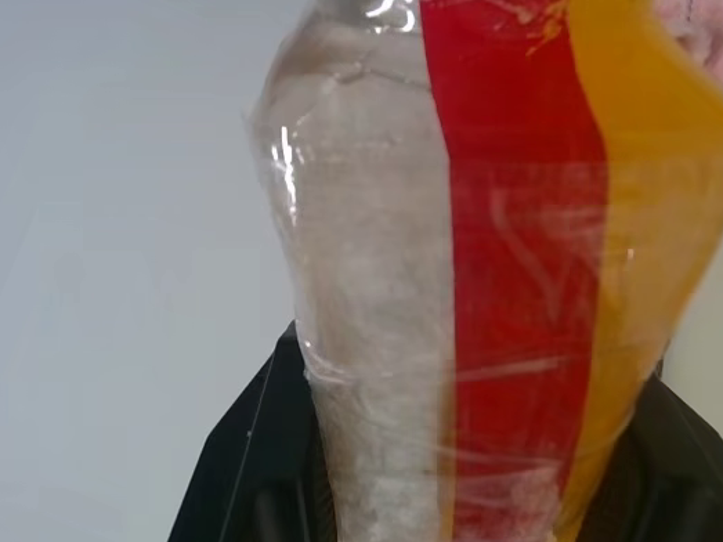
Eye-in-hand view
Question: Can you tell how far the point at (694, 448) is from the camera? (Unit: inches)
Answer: 2.4 inches.

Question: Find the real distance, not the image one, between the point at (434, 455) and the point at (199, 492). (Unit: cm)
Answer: 2.7 centimetres.

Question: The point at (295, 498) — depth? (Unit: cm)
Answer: 6.2 centimetres.

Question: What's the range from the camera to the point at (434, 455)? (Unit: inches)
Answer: 2.5 inches.

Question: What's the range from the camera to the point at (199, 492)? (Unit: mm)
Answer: 62 millimetres.

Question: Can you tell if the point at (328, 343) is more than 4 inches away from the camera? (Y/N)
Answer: N.

